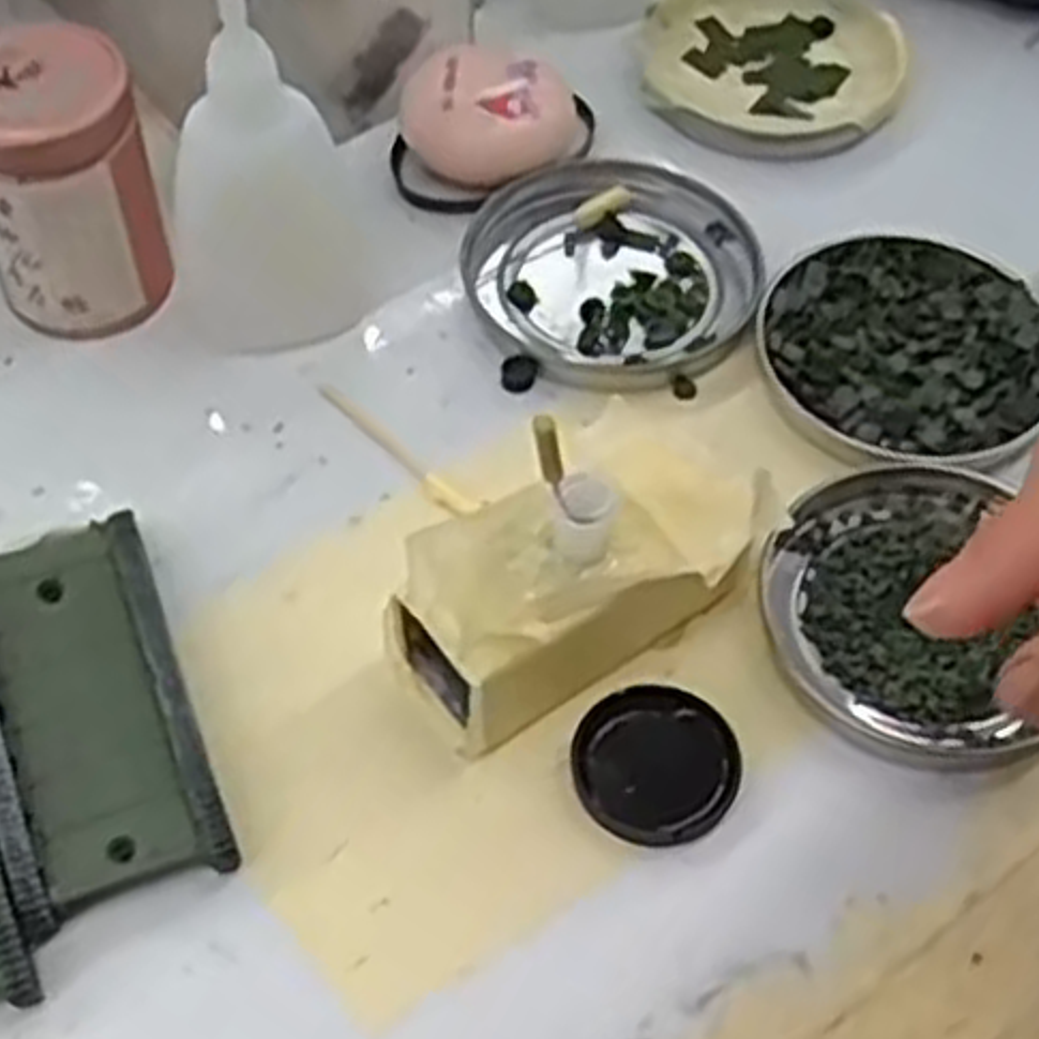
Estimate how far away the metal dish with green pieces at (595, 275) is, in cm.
39.2
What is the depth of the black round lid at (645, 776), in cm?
31.4
